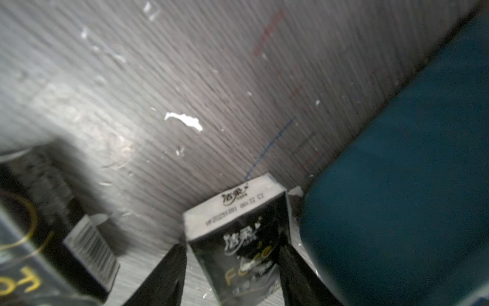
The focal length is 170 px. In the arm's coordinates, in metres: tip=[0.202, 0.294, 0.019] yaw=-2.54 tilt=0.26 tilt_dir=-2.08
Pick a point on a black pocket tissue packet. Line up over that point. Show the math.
Black pocket tissue packet: pixel (238, 233)
Where the gripper would land: (237, 251)
Error right in the image ~ -0.002 m
Error up in the image ~ 0.023 m
Image right, in the arm's axes = (cos(yaw), sin(yaw)) = (cos(-2.54), sin(-2.54)) = (-0.824, -0.566)
Image up, in the arm's axes = (-sin(yaw), cos(yaw)) = (0.566, -0.824)
Move = error right * image right + error up * image up = -0.002 * (-0.824, -0.566) + 0.023 * (0.566, -0.824) = (0.015, -0.018) m
New position = tip + move = (0.202, 0.294) + (0.015, -0.018) = (0.217, 0.276) m
Length of the move = sqrt(0.015**2 + (-0.018)**2) = 0.023 m
Lined up to begin with (within 0.02 m)? 0.023 >= 0.02, so no
